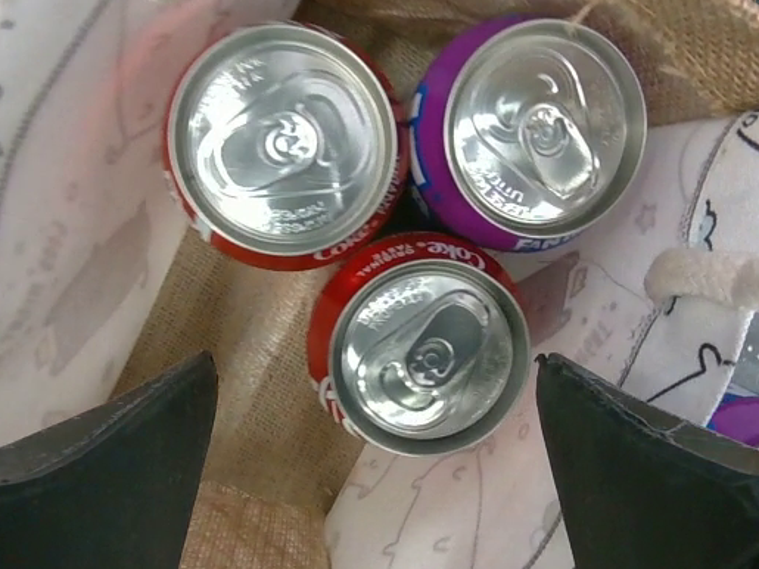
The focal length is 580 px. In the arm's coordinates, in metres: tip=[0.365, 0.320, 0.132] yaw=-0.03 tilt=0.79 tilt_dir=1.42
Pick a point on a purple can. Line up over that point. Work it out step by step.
Purple can: pixel (531, 114)
Spot straight below the gripper: (374, 372)
Gap right in the image ≈ 0.040 m
Gap up in the image ≈ 0.066 m
Image right, in the arm's axes = (cos(yaw), sin(yaw)) = (cos(-0.03), sin(-0.03)) = (1.000, -0.030)
Image up, in the arm's axes = (-sin(yaw), cos(yaw)) = (0.030, 1.000)
Move = gap right * image right + gap up * image up = 0.040 * (1.000, -0.030) + 0.066 * (0.030, 1.000) = (0.042, 0.065) m
New position = tip + move = (0.365, 0.320) + (0.042, 0.065) = (0.407, 0.385) m
Distance to move = sqrt(0.042^2 + 0.065^2) = 0.077 m
Lined up before the move (within 0.02 m)? 0.077 >= 0.02, so no
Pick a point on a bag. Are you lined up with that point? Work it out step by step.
Bag: pixel (708, 55)
Spot straight below the gripper: (374, 372)
Gap right in the image ≈ 0.071 m
Gap up in the image ≈ 0.075 m
Image right, in the arm's axes = (cos(yaw), sin(yaw)) = (cos(-0.03), sin(-0.03)) = (1.000, -0.030)
Image up, in the arm's axes = (-sin(yaw), cos(yaw)) = (0.030, 1.000)
Move = gap right * image right + gap up * image up = 0.071 * (1.000, -0.030) + 0.075 * (0.030, 1.000) = (0.073, 0.073) m
New position = tip + move = (0.365, 0.320) + (0.073, 0.073) = (0.438, 0.393) m
Distance to move = sqrt(0.073^2 + 0.073^2) = 0.103 m
Lined up (within 0.02 m)? 0.103 >= 0.02, so no
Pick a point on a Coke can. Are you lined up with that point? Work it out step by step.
Coke can: pixel (288, 130)
Spot straight below the gripper: (374, 372)
Gap right in the image ≈ -0.021 m
Gap up in the image ≈ 0.060 m
Image right, in the arm's axes = (cos(yaw), sin(yaw)) = (cos(-0.03), sin(-0.03)) = (1.000, -0.030)
Image up, in the arm's axes = (-sin(yaw), cos(yaw)) = (0.030, 1.000)
Move = gap right * image right + gap up * image up = -0.021 * (1.000, -0.030) + 0.060 * (0.030, 1.000) = (-0.019, 0.061) m
New position = tip + move = (0.365, 0.320) + (-0.019, 0.061) = (0.346, 0.381) m
Distance to move = sqrt((-0.019)^2 + 0.061^2) = 0.064 m
Lined up (within 0.02 m)? 0.064 >= 0.02, so no
